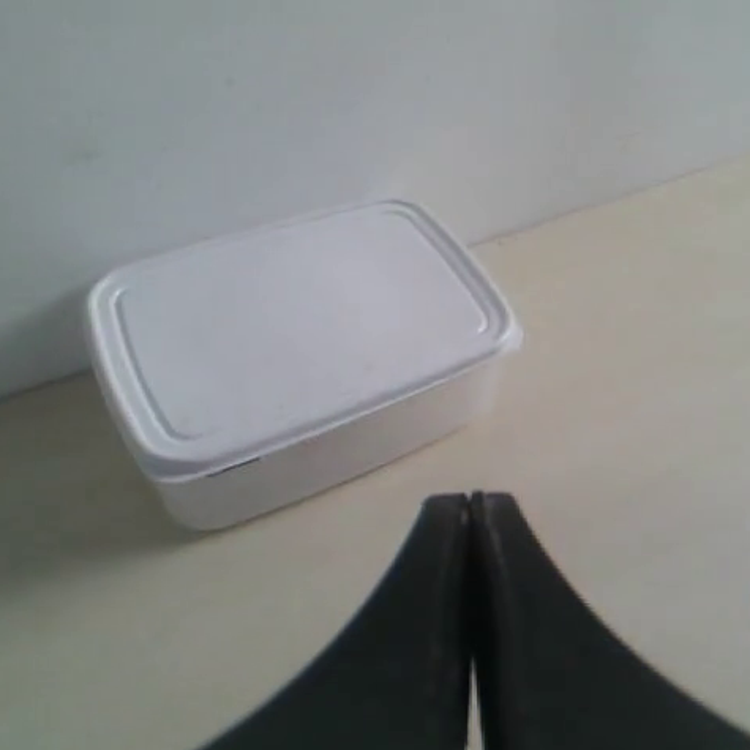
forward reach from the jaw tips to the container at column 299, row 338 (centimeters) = 24.1
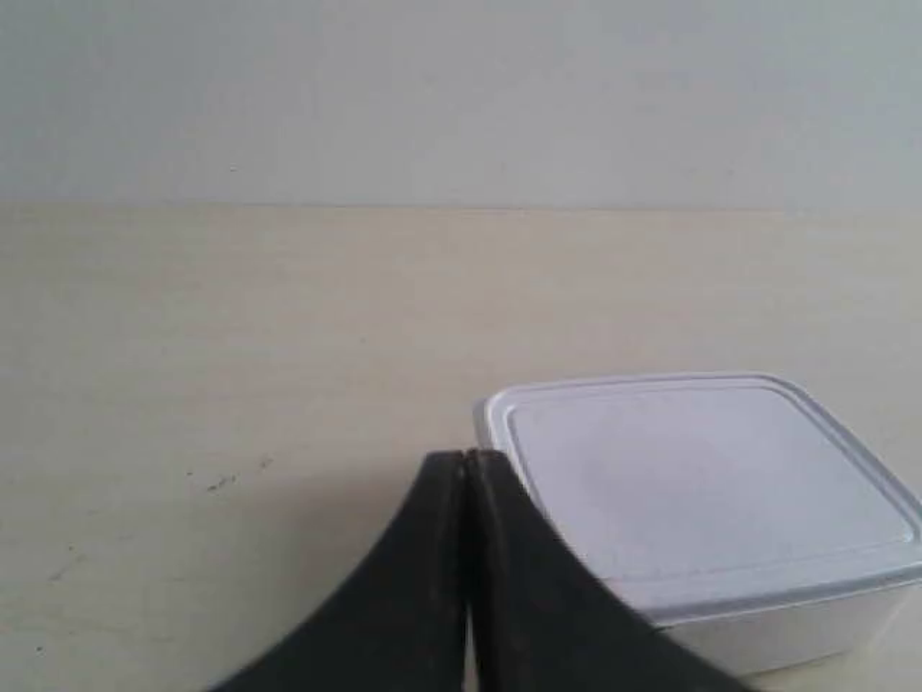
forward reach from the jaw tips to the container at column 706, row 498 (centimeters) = 15.3
